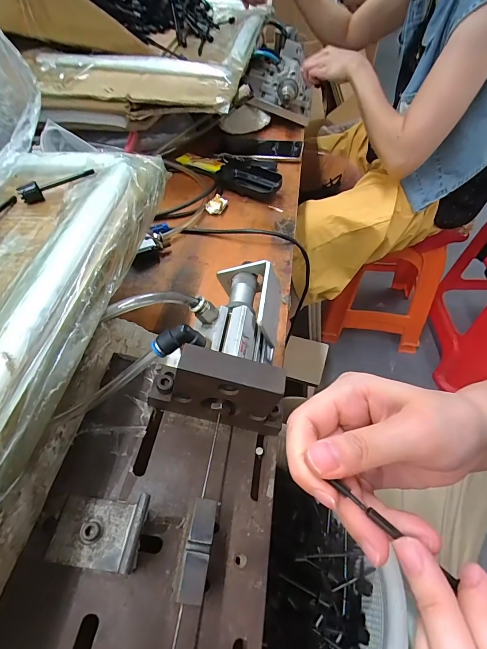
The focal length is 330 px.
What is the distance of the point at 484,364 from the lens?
97.9 centimetres

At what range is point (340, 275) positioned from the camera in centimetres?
76.2

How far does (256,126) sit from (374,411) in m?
0.71

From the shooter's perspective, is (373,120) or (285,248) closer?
(285,248)

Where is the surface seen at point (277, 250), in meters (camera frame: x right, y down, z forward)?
(0.046, -0.101, 0.453)

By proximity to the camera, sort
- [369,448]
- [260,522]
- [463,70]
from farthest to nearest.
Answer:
[463,70] → [260,522] → [369,448]

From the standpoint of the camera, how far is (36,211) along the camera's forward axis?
280mm

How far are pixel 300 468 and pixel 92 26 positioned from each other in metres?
0.73

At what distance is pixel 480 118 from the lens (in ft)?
2.00

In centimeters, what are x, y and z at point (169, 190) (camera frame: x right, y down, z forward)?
(-12.8, -23.3, 57.8)

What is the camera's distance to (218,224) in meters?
0.50

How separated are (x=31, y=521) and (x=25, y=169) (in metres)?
0.30

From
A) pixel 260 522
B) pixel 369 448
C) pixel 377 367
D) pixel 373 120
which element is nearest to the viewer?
pixel 369 448

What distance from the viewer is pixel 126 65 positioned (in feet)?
1.85

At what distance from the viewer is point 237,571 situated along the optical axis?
21.1 cm

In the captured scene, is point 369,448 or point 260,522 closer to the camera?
point 369,448

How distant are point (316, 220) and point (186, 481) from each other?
550 mm

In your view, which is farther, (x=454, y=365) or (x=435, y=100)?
(x=454, y=365)

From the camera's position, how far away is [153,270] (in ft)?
1.43

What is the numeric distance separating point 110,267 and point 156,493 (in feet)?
0.52

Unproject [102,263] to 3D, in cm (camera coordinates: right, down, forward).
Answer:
(-9.7, -4.2, 22.9)

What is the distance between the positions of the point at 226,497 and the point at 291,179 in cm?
51.2

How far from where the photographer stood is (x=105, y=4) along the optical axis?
54.0 centimetres
